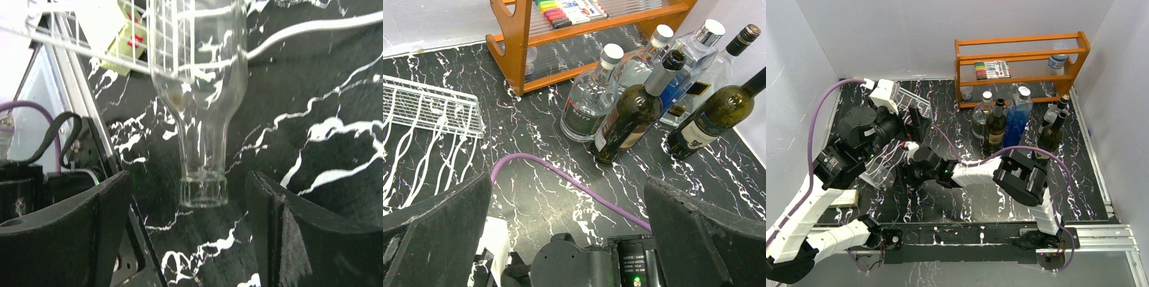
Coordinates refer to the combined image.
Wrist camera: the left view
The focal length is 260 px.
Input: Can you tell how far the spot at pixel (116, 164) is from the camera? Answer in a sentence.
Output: Looking through the camera, the spot at pixel (116, 164) is about 29.4 cm away.
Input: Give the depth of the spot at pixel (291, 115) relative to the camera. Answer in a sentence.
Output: The spot at pixel (291, 115) sits 16.7 cm from the camera.
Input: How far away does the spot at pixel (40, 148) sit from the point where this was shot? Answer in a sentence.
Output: The spot at pixel (40, 148) lies at roughly 25.1 cm from the camera.
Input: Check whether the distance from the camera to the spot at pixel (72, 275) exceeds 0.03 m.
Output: Yes
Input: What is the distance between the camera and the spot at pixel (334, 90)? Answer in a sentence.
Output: The spot at pixel (334, 90) has a depth from the camera of 15.1 cm.
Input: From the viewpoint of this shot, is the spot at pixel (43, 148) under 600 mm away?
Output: Yes
